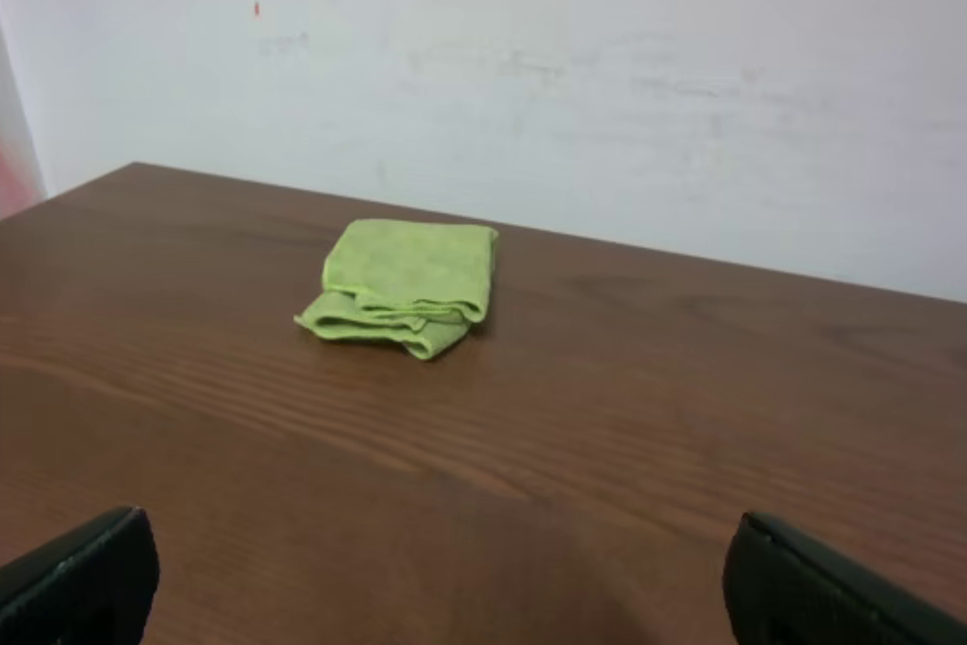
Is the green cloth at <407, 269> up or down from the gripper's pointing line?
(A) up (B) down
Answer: (B) down
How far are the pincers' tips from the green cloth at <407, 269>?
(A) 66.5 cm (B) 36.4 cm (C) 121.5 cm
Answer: (B) 36.4 cm
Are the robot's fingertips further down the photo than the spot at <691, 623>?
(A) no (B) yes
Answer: (A) no
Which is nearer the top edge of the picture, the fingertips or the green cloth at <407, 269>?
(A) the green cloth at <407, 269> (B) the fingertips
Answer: (A) the green cloth at <407, 269>
